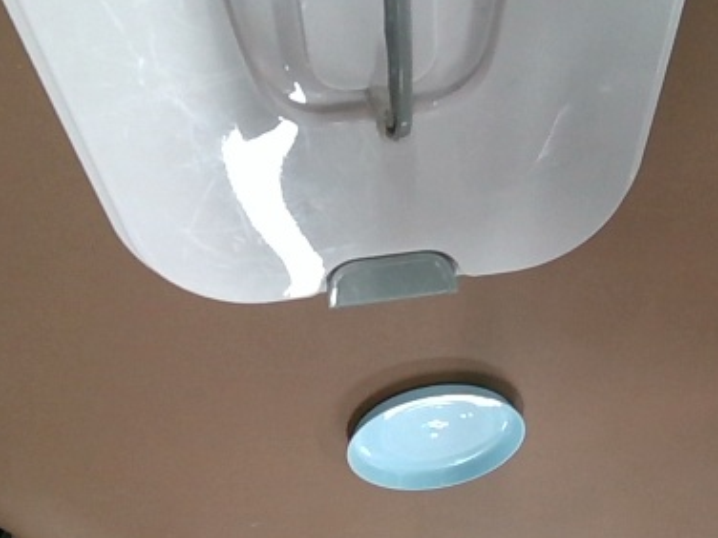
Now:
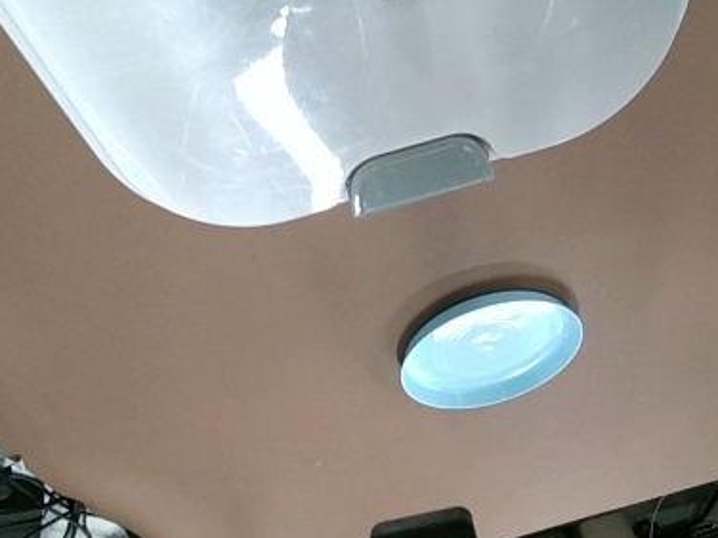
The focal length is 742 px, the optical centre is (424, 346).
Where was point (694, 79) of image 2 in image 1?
[647, 221]
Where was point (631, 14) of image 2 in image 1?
[588, 175]
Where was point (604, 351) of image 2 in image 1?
[543, 452]
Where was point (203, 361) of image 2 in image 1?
[159, 410]
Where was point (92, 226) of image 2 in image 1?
[80, 271]
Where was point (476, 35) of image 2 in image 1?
[457, 174]
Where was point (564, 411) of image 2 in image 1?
[498, 504]
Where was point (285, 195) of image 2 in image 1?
[271, 280]
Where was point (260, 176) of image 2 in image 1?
[252, 261]
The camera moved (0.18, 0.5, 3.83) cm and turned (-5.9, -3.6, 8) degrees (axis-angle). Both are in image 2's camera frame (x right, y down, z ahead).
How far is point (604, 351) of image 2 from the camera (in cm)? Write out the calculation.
Match in image 1: (543, 452)
Lens distortion: small
Without the rotation = (543, 452) rotated by (5.9, 3.6, -8) degrees = (598, 355)
Parallax in x = 598 - 604 = -6 px, too small to triangulate
Depth by eye ~ 80.6 cm
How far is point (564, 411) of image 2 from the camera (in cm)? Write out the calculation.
Match in image 1: (498, 504)
Lens distortion: small
Without the rotation = (498, 504) rotated by (5.9, 3.6, -8) degrees = (560, 412)
Parallax in x = 560 - 564 = -4 px, too small to triangulate
Depth by eye ~ 90.8 cm
